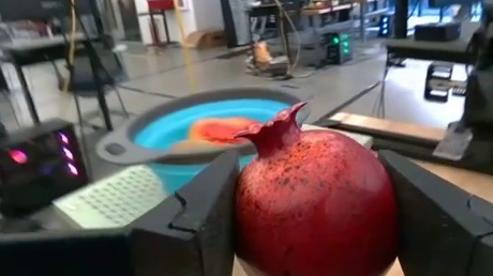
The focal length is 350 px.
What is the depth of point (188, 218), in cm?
6.4
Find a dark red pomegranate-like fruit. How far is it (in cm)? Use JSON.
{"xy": [314, 207], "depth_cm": 7.6}
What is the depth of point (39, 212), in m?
2.11
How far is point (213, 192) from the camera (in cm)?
7.7
